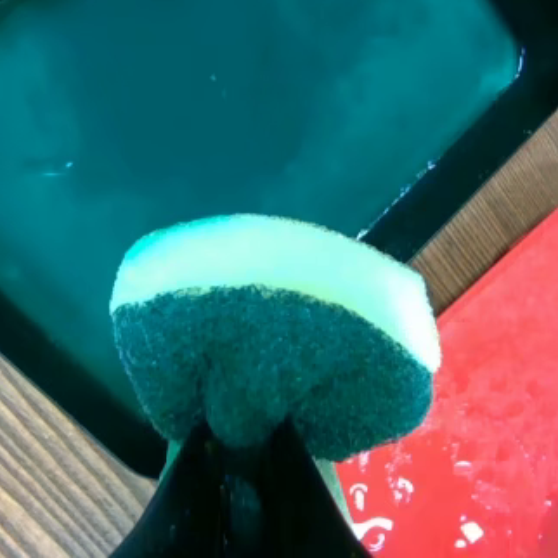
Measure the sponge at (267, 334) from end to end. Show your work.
Real size ≈ 4.8 cm
Endpoints: (113, 317), (438, 354)
Apparent size = √((438 − 113)² + (354 − 317)²) = 327 px
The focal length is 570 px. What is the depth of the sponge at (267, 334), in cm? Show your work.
Distance = focal length × real size / apparent size = 570 × 4.8 / 327 = 8.4 cm
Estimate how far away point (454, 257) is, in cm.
28.1
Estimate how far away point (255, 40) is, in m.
0.240
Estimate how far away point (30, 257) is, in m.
0.224
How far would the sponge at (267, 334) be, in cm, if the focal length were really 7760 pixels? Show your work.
Distance = focal length × real size / apparent size = 7760 × 4.8 / 327 = 113.9 cm
